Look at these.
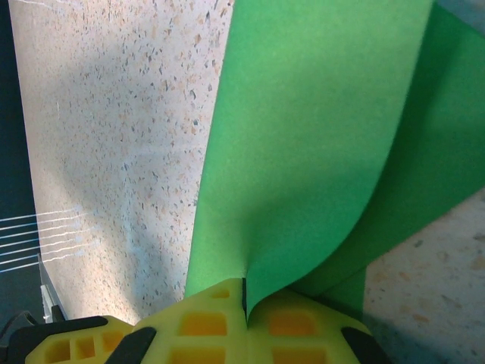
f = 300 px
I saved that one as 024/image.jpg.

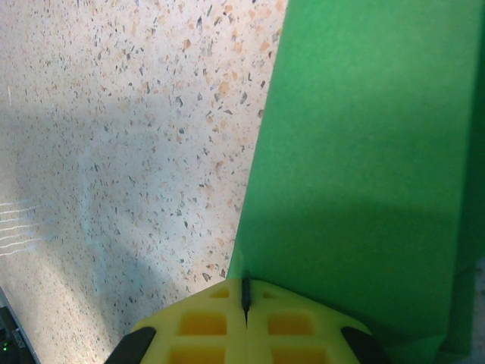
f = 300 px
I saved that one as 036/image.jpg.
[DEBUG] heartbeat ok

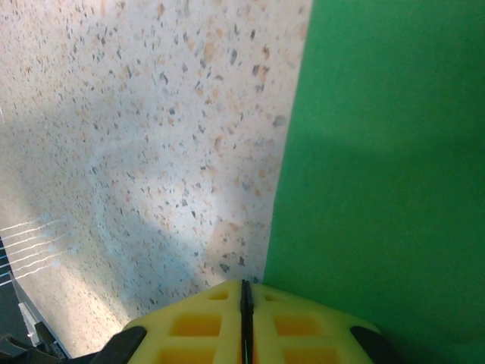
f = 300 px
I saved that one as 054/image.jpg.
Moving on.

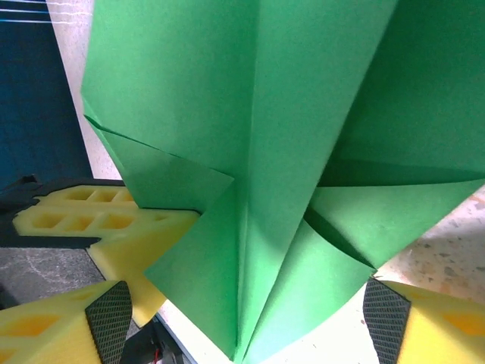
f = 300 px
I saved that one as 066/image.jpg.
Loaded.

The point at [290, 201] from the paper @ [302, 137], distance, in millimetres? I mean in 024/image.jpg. 16 millimeters
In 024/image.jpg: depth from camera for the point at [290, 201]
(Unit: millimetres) 74 millimeters
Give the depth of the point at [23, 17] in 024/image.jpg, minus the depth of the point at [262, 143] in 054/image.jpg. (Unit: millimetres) 335 millimeters
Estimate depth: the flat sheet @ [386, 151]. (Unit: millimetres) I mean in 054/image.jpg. 56 millimeters
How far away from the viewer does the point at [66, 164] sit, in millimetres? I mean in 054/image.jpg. 184 millimeters
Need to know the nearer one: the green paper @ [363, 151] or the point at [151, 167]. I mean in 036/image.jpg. the green paper @ [363, 151]
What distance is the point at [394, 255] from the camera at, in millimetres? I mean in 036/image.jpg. 64 millimeters
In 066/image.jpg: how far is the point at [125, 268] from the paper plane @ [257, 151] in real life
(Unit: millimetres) 54 millimeters
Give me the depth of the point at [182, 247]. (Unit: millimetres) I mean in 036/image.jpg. 119 millimeters
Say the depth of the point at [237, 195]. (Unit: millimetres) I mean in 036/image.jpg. 95 millimeters
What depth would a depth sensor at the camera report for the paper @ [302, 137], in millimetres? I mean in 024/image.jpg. 68 millimeters
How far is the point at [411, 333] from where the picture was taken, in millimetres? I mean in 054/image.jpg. 62 millimeters
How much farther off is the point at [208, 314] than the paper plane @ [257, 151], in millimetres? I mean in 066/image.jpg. 23 millimeters
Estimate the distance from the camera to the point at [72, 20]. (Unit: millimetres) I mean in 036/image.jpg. 162 millimeters
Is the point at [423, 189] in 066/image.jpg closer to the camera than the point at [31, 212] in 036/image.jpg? yes
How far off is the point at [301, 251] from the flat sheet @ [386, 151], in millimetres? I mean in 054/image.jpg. 33 millimeters
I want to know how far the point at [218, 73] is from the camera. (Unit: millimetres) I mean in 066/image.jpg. 85 millimeters
